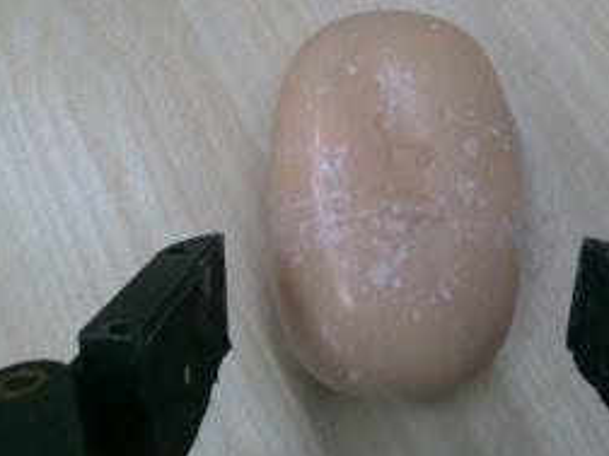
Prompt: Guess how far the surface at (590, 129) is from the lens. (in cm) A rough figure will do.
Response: About 14cm.

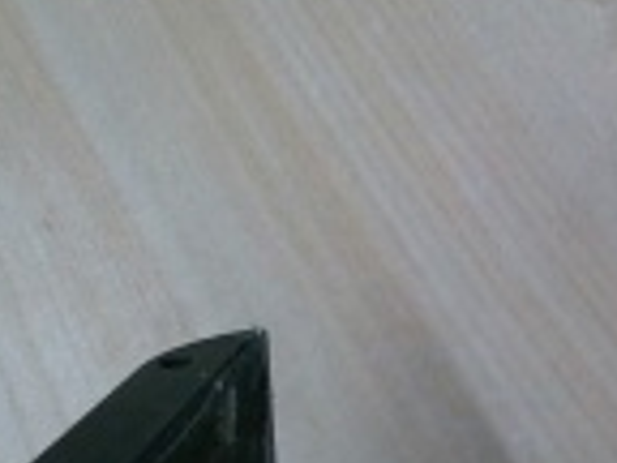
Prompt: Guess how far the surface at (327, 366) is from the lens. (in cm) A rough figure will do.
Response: About 14cm.

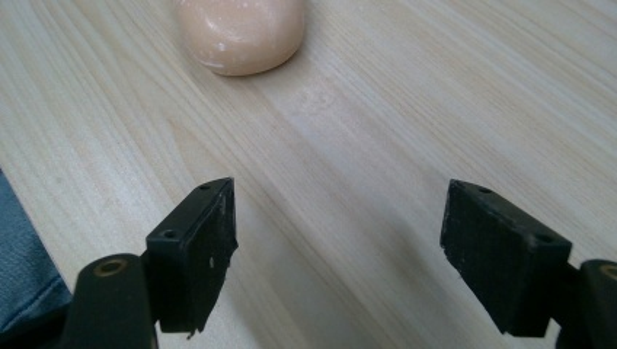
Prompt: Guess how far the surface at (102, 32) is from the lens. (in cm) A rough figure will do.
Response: About 16cm.

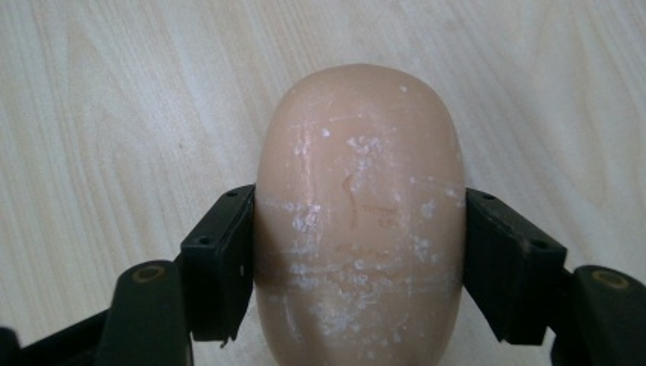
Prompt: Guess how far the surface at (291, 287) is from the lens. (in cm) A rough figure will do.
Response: About 7cm.

